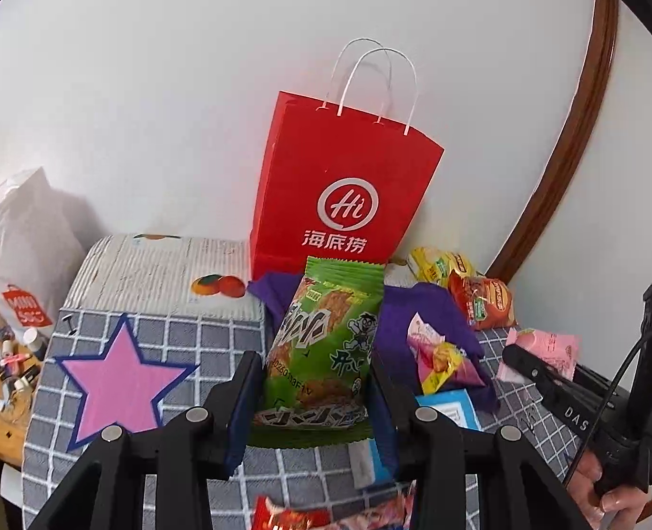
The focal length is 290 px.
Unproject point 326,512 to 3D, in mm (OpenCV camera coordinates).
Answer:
(4, 247, 218)

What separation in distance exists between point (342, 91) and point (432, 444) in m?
0.461

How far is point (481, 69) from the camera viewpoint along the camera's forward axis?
0.397 meters

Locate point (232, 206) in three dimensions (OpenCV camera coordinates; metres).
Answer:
(-0.160, -0.102, 0.480)

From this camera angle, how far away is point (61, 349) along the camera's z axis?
9.53 inches

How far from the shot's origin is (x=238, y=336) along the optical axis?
359 mm

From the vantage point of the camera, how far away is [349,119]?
1.033 feet

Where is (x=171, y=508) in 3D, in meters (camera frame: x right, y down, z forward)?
(-0.029, 0.047, 0.036)

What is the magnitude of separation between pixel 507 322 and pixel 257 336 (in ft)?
1.687

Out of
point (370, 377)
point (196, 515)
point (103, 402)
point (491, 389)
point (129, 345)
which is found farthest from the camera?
point (491, 389)

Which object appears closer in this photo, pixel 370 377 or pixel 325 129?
pixel 370 377

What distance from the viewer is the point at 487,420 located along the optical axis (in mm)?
358

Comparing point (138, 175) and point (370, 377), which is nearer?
point (370, 377)

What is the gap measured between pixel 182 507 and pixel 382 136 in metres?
0.378

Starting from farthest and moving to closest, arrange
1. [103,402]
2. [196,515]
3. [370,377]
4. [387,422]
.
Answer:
[103,402] > [370,377] > [387,422] > [196,515]

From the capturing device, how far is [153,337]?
311 millimetres

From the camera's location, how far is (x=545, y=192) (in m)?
0.603

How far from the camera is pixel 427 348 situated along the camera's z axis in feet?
1.278

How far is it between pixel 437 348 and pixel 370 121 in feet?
1.012

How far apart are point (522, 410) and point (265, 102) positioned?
655 mm

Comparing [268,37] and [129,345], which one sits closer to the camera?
[129,345]

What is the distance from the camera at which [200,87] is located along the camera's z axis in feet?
1.111

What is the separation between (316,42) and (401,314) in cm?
45.0
